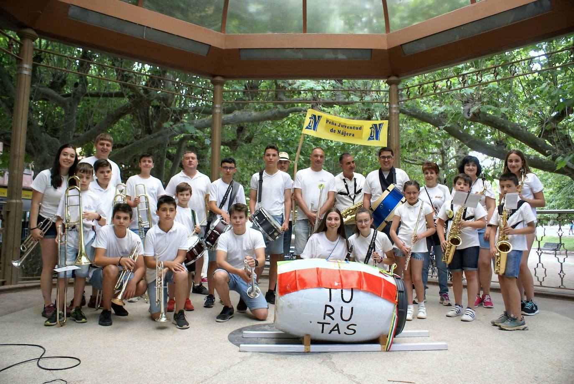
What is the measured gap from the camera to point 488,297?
6203mm

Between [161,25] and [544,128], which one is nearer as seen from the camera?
[161,25]

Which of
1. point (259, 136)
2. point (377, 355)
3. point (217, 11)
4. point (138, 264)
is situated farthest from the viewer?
point (259, 136)

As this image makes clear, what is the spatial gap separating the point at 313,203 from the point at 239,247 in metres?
1.49

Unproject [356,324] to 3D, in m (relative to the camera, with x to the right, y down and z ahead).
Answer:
(0.60, 1.16, 3.94)

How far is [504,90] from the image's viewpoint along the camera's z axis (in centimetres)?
1193

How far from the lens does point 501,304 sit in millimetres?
6324

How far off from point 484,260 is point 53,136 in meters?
11.5

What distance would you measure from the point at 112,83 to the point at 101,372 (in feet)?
35.6

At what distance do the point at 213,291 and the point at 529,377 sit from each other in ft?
12.5

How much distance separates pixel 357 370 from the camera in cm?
355

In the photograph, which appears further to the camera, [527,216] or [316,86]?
[316,86]

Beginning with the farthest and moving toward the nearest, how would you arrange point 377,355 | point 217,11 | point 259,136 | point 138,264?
point 259,136 → point 217,11 → point 138,264 → point 377,355

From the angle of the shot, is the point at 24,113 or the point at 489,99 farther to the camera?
the point at 489,99

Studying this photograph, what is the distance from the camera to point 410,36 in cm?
748

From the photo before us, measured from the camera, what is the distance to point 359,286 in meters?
3.92

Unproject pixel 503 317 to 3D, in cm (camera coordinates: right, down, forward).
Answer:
(244, 142, 507)

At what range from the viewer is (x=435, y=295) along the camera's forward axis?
718 cm

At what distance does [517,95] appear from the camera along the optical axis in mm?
12242

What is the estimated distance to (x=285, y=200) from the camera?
6477 millimetres

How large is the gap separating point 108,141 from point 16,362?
3.19 metres

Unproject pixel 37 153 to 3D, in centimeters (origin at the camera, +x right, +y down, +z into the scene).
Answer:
(-614, -96, 1110)

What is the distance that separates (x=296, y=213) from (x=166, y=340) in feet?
9.37
